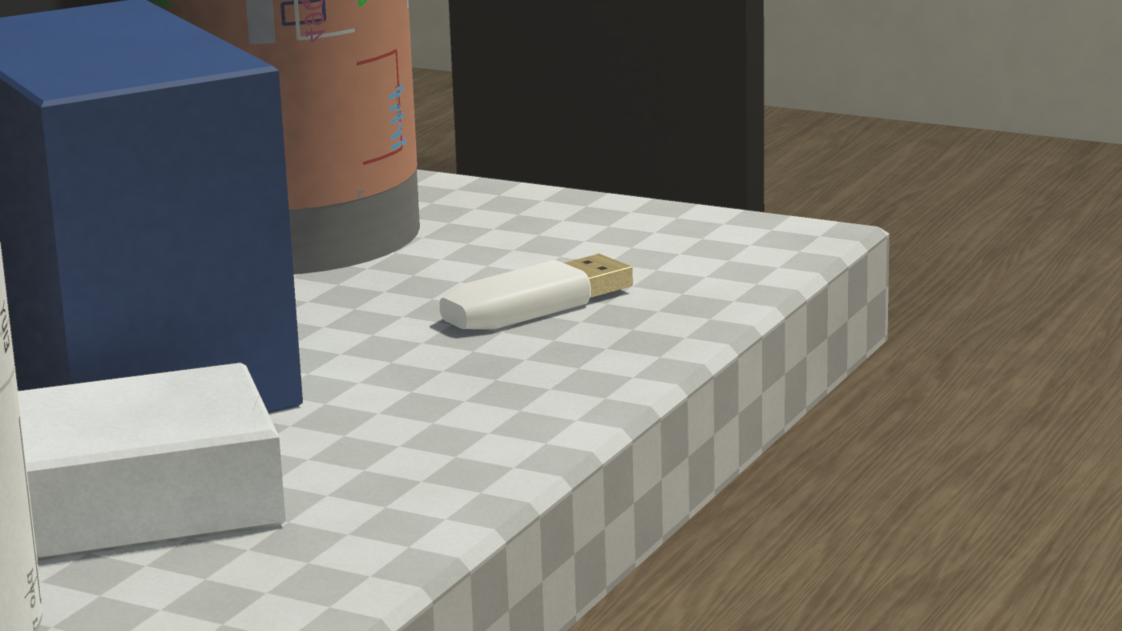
1. Can you tell how far the block at 143,202 is from the camera in m?
0.43
2. Point 930,248 vs the plug at 533,291, which is nearer the lens?
plug at 533,291
3. How much distance separates the camera from point 1087,202 in m?
3.26
4. Depth-wise, point 922,412 or point 419,62: which comes first?
point 922,412
5. camera to point 982,604 distance pls
[m]
2.15
